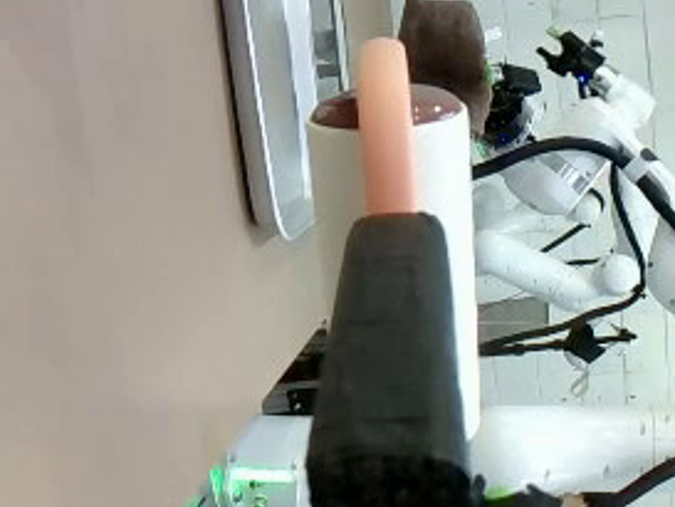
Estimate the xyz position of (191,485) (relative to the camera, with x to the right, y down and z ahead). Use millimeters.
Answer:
(-109, 168, 631)

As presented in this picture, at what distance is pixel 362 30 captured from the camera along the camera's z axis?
2578mm

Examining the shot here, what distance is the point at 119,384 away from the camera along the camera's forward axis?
0.535 metres

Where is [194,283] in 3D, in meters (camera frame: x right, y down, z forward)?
(-0.111, 0.022, 0.684)

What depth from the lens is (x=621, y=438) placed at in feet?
3.278

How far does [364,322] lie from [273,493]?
1004 millimetres

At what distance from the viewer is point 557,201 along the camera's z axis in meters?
1.178

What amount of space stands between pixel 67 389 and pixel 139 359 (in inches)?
3.89

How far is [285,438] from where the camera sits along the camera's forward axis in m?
1.124

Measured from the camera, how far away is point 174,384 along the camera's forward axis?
619 millimetres

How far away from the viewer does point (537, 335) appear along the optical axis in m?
2.824

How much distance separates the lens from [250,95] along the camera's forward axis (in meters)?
0.821

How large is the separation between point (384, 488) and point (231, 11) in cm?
77.3

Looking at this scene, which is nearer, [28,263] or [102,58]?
[28,263]

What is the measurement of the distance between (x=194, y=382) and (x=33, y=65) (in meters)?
0.288

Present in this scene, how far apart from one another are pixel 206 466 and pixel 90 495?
19.4cm

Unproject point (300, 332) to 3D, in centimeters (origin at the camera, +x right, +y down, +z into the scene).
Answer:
(-4.3, 8.9, 100.7)

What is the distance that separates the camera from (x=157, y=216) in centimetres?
62.1
